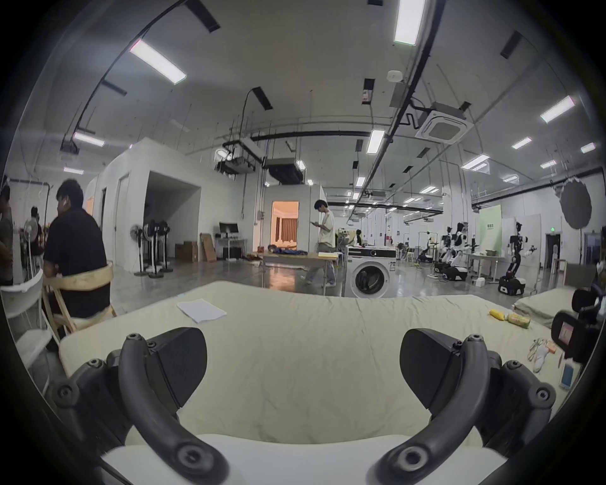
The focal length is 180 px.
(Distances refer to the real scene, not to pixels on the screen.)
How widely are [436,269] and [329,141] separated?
22.161 feet

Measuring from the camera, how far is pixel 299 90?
412.4 cm

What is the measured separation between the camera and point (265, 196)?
7.24m

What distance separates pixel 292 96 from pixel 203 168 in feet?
11.93

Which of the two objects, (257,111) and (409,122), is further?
(257,111)

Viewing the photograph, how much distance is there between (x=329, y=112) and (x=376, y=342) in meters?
6.73

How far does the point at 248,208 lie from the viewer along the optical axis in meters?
6.67

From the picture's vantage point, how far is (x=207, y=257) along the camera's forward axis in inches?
198.06

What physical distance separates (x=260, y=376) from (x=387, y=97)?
655.9cm

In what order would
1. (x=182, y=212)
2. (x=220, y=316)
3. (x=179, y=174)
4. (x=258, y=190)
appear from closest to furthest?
(x=220, y=316) < (x=179, y=174) < (x=182, y=212) < (x=258, y=190)

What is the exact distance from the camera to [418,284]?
3653mm

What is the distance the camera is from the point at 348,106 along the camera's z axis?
4687 millimetres

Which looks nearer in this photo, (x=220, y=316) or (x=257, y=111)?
(x=220, y=316)

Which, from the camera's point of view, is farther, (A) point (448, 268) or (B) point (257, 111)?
(B) point (257, 111)

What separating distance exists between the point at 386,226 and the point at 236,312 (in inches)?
321.21

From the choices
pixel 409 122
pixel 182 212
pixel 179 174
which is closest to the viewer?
pixel 409 122

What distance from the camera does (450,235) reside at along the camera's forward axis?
14.805 ft

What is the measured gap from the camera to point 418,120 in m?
2.70

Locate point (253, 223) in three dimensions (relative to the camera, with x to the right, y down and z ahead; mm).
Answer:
(-1907, -735, 6640)

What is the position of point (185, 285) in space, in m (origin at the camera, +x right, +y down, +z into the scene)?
(-2.052, 0.740, 2.611)

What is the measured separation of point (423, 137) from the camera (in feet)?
9.69

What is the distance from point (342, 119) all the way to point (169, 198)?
22.235 feet

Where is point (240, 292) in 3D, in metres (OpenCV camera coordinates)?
(-0.391, 0.305, 1.031)
